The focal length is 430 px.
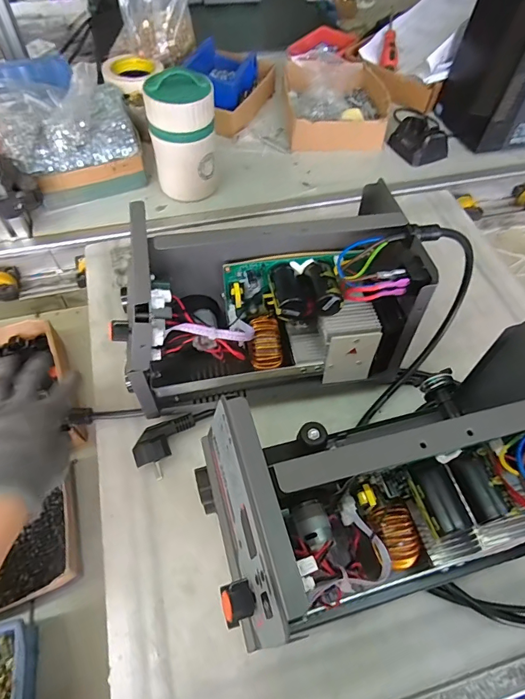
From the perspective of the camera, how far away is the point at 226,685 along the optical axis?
1.141 ft

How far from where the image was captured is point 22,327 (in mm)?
590

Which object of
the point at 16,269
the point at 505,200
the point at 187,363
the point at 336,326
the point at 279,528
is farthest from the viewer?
the point at 505,200

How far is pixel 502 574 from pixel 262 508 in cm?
28.9

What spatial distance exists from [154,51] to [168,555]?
86.6 centimetres

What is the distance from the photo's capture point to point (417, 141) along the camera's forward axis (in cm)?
76.3

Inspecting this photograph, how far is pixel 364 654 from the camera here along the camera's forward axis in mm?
363

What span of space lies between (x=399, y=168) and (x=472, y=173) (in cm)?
13.9

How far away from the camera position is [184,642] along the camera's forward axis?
1.196 ft

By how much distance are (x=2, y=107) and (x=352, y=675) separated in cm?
83.3

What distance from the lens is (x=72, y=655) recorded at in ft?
1.39

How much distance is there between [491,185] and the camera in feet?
2.64

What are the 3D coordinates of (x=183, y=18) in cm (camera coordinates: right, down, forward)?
(-14.7, -62.0, 79.6)

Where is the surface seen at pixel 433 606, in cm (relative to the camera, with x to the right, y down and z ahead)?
(15.5, 23.2, 38.4)

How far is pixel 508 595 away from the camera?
1.277 ft

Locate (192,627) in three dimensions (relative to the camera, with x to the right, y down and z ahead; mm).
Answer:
(-61, 242, 370)

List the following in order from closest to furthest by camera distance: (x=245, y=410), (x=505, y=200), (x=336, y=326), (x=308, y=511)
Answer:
(x=245, y=410) < (x=308, y=511) < (x=336, y=326) < (x=505, y=200)

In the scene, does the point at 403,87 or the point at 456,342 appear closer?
the point at 456,342

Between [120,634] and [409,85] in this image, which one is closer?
[120,634]

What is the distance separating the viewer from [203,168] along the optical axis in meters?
0.65

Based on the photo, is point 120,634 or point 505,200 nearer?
point 120,634

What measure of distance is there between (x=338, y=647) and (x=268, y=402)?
0.24 meters

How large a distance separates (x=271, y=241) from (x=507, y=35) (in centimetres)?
61.1
